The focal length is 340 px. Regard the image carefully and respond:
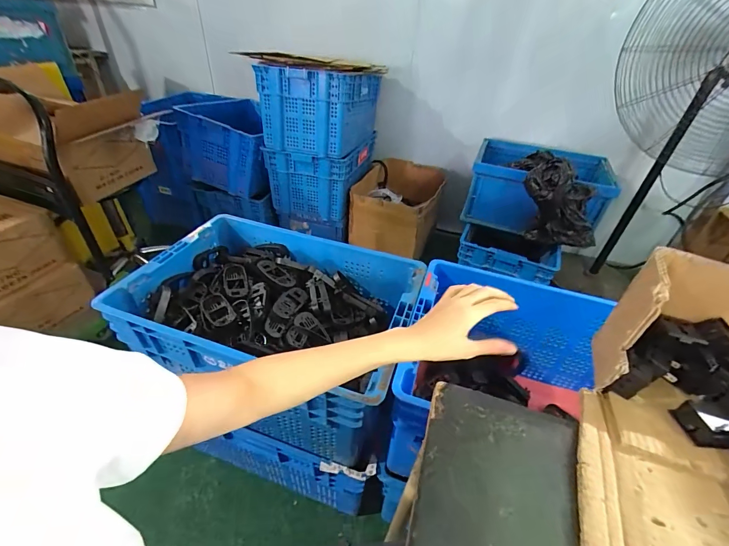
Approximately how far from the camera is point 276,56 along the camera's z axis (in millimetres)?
1248

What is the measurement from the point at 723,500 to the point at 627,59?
145.7 centimetres

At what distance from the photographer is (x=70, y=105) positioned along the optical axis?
3.649ft

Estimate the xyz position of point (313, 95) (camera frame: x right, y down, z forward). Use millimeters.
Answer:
(-189, -659, 1261)

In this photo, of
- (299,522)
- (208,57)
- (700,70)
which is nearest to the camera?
(299,522)

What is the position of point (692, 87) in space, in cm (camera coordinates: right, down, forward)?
(112.6, -63.9, 116.3)

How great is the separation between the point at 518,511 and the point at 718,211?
1.988 meters

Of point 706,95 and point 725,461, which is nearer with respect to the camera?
point 725,461

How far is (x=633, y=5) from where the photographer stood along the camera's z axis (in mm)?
1557

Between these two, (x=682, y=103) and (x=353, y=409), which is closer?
(x=353, y=409)

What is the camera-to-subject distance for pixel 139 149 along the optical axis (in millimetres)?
1240

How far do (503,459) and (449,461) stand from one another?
5.3 centimetres

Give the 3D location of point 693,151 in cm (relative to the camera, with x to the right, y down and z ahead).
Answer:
(123.0, -45.5, 126.7)

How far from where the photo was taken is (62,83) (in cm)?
130.6

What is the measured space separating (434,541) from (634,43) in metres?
1.621

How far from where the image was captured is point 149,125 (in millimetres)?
1108

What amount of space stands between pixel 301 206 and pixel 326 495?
1.156 metres

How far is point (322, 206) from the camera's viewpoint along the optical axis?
5.137 feet

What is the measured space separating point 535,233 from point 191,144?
1489 mm

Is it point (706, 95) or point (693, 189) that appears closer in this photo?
point (706, 95)

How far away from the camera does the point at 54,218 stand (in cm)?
109.5

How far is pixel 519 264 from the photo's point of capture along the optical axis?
4.465ft

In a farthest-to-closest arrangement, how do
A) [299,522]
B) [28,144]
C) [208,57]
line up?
[208,57], [28,144], [299,522]
